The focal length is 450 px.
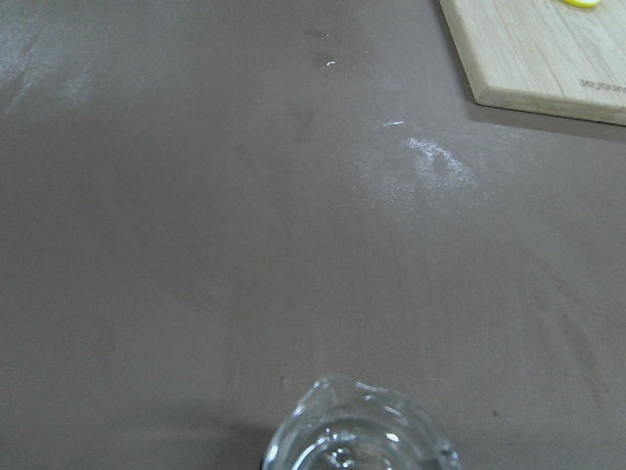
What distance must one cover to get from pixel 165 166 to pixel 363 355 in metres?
0.146

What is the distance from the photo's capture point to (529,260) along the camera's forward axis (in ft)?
0.842

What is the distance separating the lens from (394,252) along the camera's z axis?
24.3 cm

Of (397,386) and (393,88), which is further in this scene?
(393,88)

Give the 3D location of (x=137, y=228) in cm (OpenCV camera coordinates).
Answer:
(-8.7, -0.2, 22.3)

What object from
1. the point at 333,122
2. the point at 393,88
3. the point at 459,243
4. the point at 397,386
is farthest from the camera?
the point at 393,88

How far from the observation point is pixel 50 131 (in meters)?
0.249

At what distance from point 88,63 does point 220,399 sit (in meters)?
0.231

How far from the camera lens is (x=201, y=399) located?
182 millimetres

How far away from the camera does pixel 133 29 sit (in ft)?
1.042

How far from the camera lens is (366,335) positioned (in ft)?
0.694

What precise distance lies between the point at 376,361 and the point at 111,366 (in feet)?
0.369

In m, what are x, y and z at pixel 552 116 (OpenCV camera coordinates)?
(0.183, -0.090, 0.348)

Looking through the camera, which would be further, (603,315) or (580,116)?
(580,116)

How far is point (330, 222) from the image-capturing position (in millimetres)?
247

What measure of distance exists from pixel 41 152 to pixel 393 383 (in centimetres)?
21.5

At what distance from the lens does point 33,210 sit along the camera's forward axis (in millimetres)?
219

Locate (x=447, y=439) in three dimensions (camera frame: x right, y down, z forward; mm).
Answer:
(56, 86, 190)

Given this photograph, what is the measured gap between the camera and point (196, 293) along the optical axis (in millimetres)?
209

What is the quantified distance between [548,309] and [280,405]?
15.0 cm

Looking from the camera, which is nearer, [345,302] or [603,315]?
[345,302]

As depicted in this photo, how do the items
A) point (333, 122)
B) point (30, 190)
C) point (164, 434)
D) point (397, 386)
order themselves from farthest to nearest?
point (333, 122) > point (30, 190) > point (397, 386) > point (164, 434)

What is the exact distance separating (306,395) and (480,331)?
9.5 centimetres
